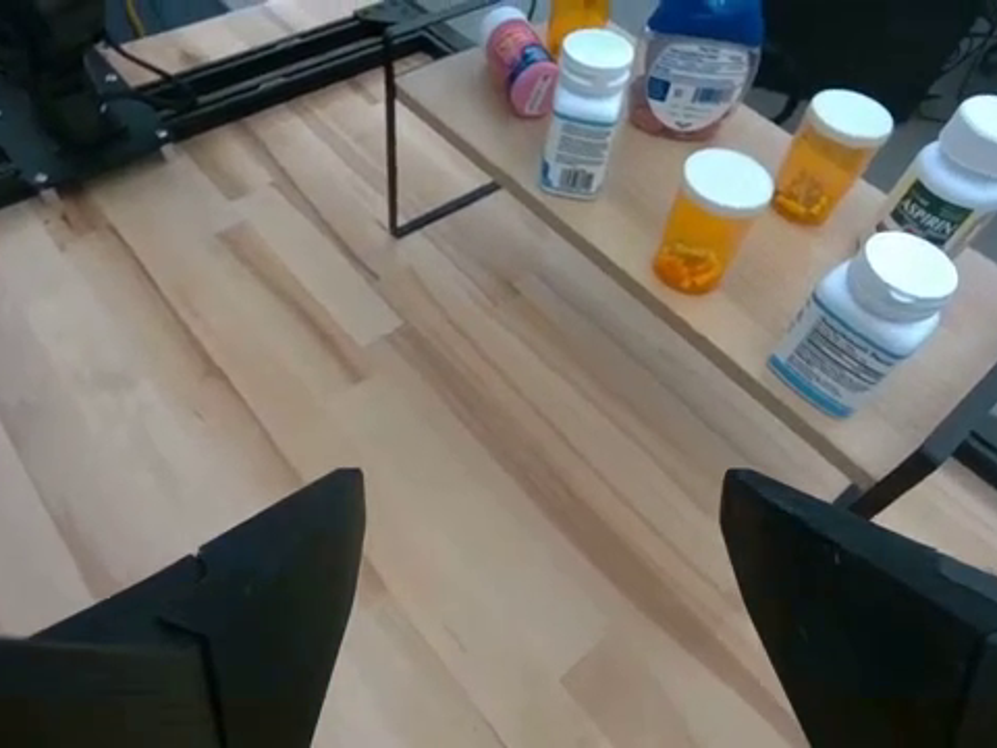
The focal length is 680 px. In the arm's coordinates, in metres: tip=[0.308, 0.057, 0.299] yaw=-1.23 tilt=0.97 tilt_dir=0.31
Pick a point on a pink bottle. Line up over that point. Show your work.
Pink bottle: at (522, 65)
Spot straight below the gripper: (479, 744)
Error right in the image ≈ 0.018 m
Error up in the image ≈ 0.373 m
Image right, in the arm's axes = (cos(yaw), sin(yaw)) = (cos(-1.23), sin(-1.23)) = (0.334, -0.942)
Image up, in the arm's axes = (-sin(yaw), cos(yaw)) = (0.942, 0.334)
Move = error right * image right + error up * image up = 0.018 * (0.334, -0.942) + 0.373 * (0.942, 0.334) = (0.357, 0.108) m
Goal = tip + move = (0.308, 0.057) + (0.357, 0.108) = (0.665, 0.165) m
Length of the move = sqrt(0.357^2 + 0.108^2) = 0.373 m
Lined up already (within 0.02 m)? 0.373 >= 0.02, so no
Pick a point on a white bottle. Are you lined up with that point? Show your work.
White bottle: at (869, 318)
Spot straight below the gripper: (479, 744)
Error right in the image ≈ 0.161 m
Error up in the image ≈ 0.141 m
Image right, in the arm's axes = (cos(yaw), sin(yaw)) = (cos(-1.23), sin(-1.23)) = (0.334, -0.942)
Image up, in the arm's axes = (-sin(yaw), cos(yaw)) = (0.942, 0.334)
Move = error right * image right + error up * image up = 0.161 * (0.334, -0.942) + 0.141 * (0.942, 0.334) = (0.187, -0.105) m
Goal = tip + move = (0.308, 0.057) + (0.187, -0.105) = (0.495, -0.048) m
Length of the move = sqrt(0.187^2 + (-0.105)^2) = 0.214 m
Lined up (within 0.02 m)? 0.214 >= 0.02, so no
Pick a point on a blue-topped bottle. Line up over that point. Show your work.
Blue-topped bottle: at (703, 32)
Spot straight below the gripper: (479, 744)
Error right in the image ≈ 0.121 m
Error up in the image ≈ 0.348 m
Image right, in the arm's axes = (cos(yaw), sin(yaw)) = (cos(-1.23), sin(-1.23)) = (0.334, -0.942)
Image up, in the arm's axes = (-sin(yaw), cos(yaw)) = (0.942, 0.334)
Move = error right * image right + error up * image up = 0.121 * (0.334, -0.942) + 0.348 * (0.942, 0.334) = (0.368, 0.002) m
Goal = tip + move = (0.308, 0.057) + (0.368, 0.002) = (0.676, 0.059) m
Length of the move = sqrt(0.368^2 + 0.002^2) = 0.368 m
Lined up already (within 0.02 m)? 0.368 >= 0.02, so no
